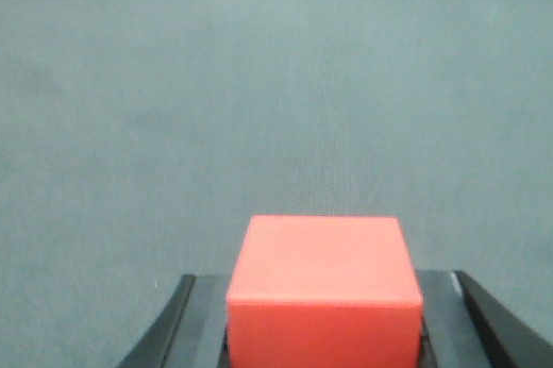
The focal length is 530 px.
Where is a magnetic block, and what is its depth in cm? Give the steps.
Position in the image: (324, 300)
Opposite edges: (228, 327), (420, 327)
Size in pixels = 420 - 228 = 192 px
Physical size ≈ 3.2 cm
Depth = focal length * physical size / size in pixels = 530 * 3.2 / 192 = 8.8 cm
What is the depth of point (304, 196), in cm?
42.3
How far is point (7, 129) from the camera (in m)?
0.48
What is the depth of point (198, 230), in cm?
39.1
